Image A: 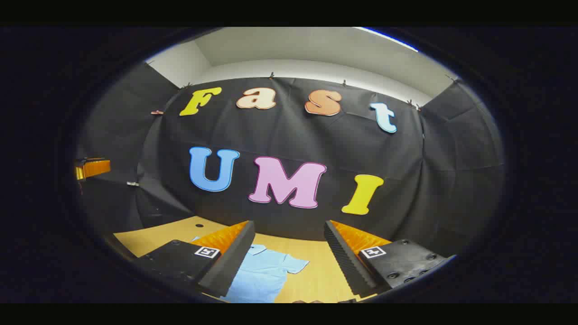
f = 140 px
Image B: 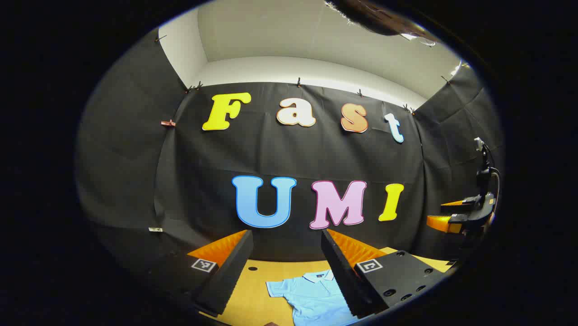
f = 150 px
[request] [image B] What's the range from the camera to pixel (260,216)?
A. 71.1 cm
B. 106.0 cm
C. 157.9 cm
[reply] A. 71.1 cm
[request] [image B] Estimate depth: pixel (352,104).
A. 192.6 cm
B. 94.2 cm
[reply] B. 94.2 cm
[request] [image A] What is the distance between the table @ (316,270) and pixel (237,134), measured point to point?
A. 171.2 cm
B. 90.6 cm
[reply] B. 90.6 cm
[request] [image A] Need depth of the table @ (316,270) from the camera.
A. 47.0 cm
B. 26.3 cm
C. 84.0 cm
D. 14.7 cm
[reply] A. 47.0 cm
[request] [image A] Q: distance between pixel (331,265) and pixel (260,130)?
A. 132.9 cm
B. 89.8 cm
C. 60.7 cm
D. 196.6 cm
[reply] B. 89.8 cm
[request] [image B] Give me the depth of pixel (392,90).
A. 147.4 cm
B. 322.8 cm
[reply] A. 147.4 cm
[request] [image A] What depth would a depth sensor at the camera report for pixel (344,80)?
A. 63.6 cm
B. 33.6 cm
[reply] A. 63.6 cm
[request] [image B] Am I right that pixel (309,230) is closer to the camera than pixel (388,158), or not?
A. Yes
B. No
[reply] A. Yes
